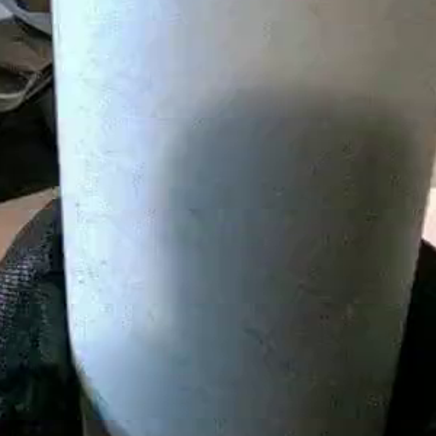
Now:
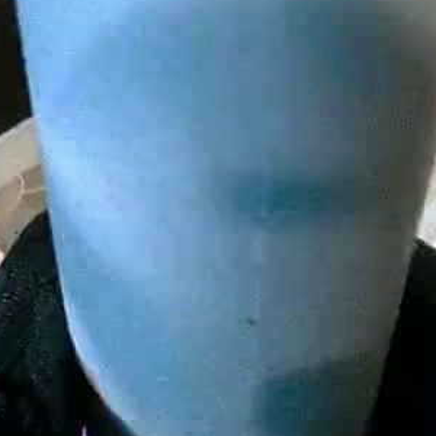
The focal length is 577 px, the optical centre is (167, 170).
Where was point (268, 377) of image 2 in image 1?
moved
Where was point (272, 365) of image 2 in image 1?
moved
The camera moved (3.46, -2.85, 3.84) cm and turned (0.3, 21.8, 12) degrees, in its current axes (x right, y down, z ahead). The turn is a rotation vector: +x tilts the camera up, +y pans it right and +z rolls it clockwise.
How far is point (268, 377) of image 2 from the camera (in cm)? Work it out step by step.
In image 1: it moved, so can't triangulate
Depth by eye ≈ 6.3 cm
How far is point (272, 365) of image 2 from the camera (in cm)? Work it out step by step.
In image 1: it moved, so can't triangulate
Depth by eye ≈ 6.2 cm
